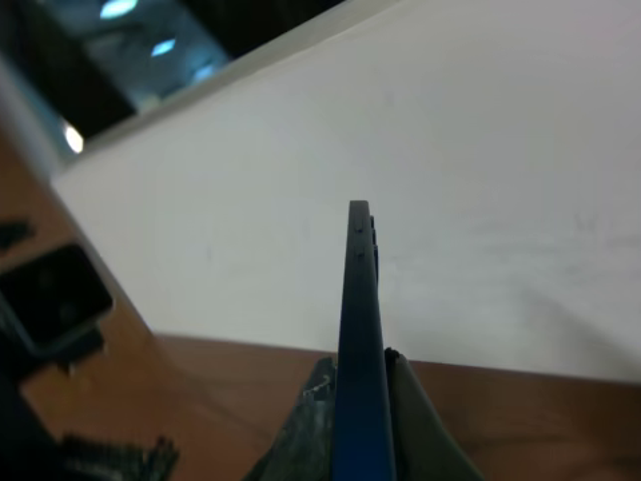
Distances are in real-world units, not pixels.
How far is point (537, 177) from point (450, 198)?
73mm

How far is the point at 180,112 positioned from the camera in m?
0.53

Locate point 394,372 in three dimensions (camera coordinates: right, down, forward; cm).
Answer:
(1.4, 2.5, 8.3)

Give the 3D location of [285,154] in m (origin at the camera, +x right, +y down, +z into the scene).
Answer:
(-0.036, -0.089, 0.452)

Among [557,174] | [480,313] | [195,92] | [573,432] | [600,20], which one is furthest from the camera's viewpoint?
[195,92]

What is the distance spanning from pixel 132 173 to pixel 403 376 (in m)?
0.64

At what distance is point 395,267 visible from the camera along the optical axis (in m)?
0.44

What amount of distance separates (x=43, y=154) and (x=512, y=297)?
861mm

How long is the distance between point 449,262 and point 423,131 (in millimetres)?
127

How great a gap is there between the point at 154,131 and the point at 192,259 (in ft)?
0.65

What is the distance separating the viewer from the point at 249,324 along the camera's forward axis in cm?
67.4

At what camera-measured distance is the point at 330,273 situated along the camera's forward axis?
0.51m

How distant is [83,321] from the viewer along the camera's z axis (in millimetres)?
221

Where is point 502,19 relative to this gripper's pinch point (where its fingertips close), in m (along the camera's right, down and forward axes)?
(0.114, -0.181, 0.181)

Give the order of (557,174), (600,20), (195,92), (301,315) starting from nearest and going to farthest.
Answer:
1. (600,20)
2. (557,174)
3. (195,92)
4. (301,315)

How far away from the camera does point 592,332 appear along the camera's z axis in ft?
1.17

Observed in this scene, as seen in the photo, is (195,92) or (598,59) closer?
(598,59)

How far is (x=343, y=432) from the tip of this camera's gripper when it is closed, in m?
0.03

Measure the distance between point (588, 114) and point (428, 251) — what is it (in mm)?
181

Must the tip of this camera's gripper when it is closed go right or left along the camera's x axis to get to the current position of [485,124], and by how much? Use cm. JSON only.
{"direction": "right", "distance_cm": 11.8}

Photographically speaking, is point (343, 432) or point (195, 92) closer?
point (343, 432)

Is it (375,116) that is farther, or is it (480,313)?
(480,313)

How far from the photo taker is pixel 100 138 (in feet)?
2.48

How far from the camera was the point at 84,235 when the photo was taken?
0.85 meters

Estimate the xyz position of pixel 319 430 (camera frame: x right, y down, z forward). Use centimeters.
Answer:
(0.0, 2.9, 6.6)

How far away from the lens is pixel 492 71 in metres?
0.30

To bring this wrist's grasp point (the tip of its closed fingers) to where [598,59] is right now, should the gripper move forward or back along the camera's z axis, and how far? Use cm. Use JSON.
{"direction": "forward", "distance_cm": 16.2}
